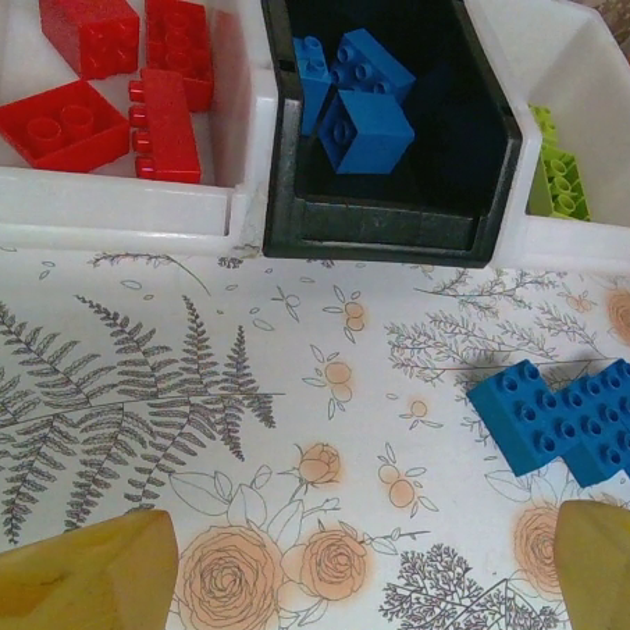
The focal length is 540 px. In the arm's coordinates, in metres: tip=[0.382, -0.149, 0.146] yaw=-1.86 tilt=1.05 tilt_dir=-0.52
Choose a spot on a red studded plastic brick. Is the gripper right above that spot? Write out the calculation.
Red studded plastic brick: pixel (163, 142)
Spot straight below the gripper: (235, 605)
Error right in the picture ~ -0.058 m
Error up in the picture ~ 0.178 m
Picture right, in the arm's axes = (cos(yaw), sin(yaw)) = (cos(-1.86), sin(-1.86)) = (-0.285, -0.958)
Picture up, in the arm's axes = (-sin(yaw), cos(yaw)) = (0.958, -0.285)
Move = error right * picture right + error up * picture up = -0.058 * (-0.285, -0.958) + 0.178 * (0.958, -0.285) = (0.187, 0.005) m
New position = tip + move = (0.382, -0.149) + (0.187, 0.005) = (0.569, -0.144) m
Distance to move = sqrt(0.187**2 + 0.005**2) = 0.187 m
Lined up (within 0.02 m)? 0.187 >= 0.02, so no
